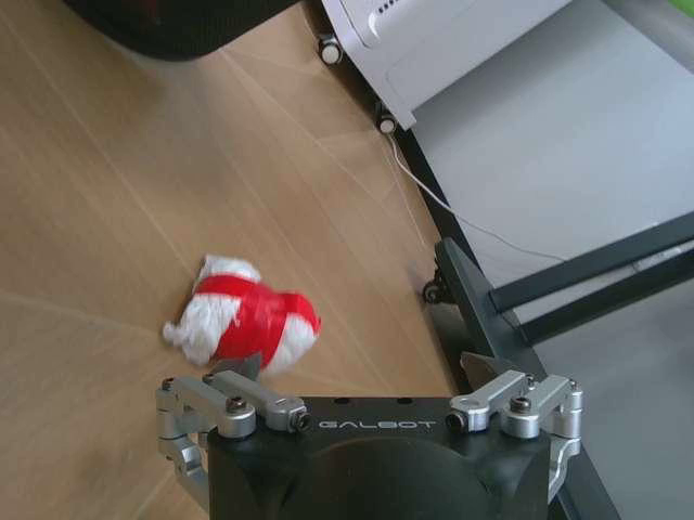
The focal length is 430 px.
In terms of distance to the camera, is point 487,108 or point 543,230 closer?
point 543,230

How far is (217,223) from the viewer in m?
0.335

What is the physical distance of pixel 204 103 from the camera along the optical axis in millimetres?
411

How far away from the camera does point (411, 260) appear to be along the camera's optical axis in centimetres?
78.5

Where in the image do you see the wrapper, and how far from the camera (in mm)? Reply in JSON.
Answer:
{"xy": [244, 319], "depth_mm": 243}

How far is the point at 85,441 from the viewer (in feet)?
0.583

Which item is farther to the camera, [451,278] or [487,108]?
[487,108]

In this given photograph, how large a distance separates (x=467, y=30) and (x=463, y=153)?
349mm

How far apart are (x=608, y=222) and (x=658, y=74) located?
408mm

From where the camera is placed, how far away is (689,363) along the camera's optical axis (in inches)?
31.54

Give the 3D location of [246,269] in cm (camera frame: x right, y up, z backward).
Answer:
(-6.2, -0.4, -27.8)

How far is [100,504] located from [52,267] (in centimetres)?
11.0

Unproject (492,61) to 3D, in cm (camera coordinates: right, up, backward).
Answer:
(47.4, 63.5, -132.1)

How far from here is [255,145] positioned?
0.464 m

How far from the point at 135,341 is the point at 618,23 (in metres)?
1.433

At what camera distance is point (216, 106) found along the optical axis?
1.407 feet

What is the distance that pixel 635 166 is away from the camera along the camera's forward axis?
3.215 feet
